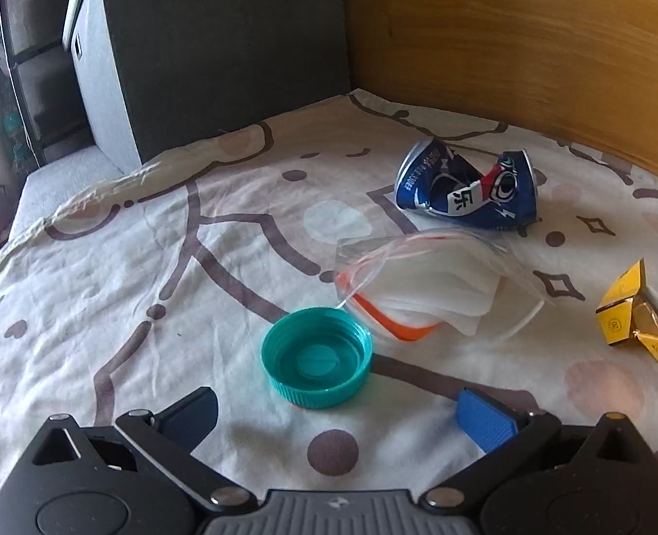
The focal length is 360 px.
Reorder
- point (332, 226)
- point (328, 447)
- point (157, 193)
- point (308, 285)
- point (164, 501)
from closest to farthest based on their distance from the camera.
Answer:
point (164, 501), point (328, 447), point (308, 285), point (332, 226), point (157, 193)

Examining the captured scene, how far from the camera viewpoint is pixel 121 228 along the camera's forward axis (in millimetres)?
308

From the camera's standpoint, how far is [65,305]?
0.738ft

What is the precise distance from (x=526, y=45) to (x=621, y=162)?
0.577 feet

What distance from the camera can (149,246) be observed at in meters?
0.273

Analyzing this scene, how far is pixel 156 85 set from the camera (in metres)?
0.358

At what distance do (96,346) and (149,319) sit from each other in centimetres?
4.0

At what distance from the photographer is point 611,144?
1.010ft

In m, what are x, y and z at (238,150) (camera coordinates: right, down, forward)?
(-0.111, -0.146, 0.424)

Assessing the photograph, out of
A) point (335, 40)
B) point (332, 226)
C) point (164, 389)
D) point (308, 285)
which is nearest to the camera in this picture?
point (164, 389)

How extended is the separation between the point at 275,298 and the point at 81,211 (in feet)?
0.927

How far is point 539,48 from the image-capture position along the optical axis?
0.318 meters

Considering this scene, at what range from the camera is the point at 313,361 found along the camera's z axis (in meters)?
0.165

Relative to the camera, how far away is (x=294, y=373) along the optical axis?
0.522 feet

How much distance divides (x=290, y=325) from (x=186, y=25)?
396mm

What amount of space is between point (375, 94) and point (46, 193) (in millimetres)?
642

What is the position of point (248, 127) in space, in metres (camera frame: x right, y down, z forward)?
(-0.107, -0.188, 0.452)

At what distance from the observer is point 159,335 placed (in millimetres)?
193

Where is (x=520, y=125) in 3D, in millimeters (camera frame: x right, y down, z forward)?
(241, -188, 394)

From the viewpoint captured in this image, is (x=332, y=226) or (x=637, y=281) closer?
(x=637, y=281)

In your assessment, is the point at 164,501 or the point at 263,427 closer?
the point at 164,501

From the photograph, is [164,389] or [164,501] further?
[164,389]

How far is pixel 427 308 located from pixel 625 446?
11.5 centimetres
